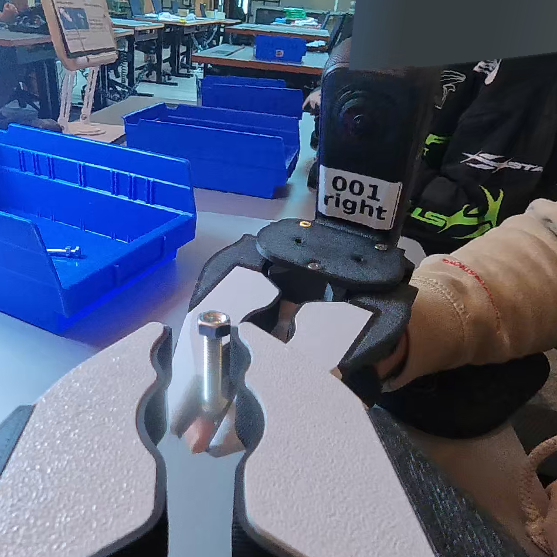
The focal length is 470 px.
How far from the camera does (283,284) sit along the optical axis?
0.228 metres

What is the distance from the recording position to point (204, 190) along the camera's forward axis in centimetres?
86.4

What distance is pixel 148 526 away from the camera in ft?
0.207

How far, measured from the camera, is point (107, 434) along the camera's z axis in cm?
8.0

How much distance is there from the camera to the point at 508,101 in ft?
3.054

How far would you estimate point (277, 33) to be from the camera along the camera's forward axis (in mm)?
3789

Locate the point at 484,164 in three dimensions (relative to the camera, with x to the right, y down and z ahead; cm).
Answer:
(34.4, -18.2, 94.4)

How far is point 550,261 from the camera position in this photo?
14.76 inches

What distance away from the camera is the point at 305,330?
0.622 ft

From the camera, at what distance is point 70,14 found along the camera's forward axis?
981 millimetres

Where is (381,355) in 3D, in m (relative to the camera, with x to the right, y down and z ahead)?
(0.039, 0.032, 0.192)
